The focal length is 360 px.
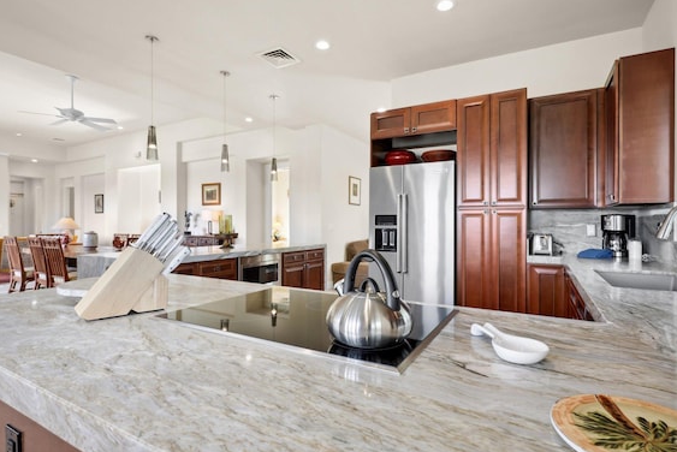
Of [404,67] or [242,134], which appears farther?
[242,134]

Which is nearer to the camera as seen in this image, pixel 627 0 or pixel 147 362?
pixel 147 362

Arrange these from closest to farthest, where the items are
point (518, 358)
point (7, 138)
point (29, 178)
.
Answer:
point (518, 358) → point (7, 138) → point (29, 178)

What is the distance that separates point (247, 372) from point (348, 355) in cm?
22

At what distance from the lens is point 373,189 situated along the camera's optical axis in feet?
11.7

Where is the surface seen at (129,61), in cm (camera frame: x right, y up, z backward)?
(-213, 167, -373)

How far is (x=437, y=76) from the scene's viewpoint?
384 cm

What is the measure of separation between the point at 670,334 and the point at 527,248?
221 centimetres

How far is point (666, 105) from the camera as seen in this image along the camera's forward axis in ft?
7.36

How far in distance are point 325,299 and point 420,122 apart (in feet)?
8.30

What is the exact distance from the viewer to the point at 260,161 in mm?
6789

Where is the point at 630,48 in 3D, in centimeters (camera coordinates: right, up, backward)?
(250, 152, -307)

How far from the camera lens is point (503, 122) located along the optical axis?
3054 mm

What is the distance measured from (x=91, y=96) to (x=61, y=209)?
5.95 m

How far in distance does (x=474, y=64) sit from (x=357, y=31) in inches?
51.8

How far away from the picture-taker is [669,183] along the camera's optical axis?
2.22 metres

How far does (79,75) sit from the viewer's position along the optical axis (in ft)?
13.4

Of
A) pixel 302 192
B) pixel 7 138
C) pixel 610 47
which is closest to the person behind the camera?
pixel 610 47

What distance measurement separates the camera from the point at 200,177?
24.0ft

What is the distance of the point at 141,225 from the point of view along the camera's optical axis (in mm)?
8267

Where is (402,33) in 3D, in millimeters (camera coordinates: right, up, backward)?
(550, 1656, -3112)

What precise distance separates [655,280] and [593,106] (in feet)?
5.22
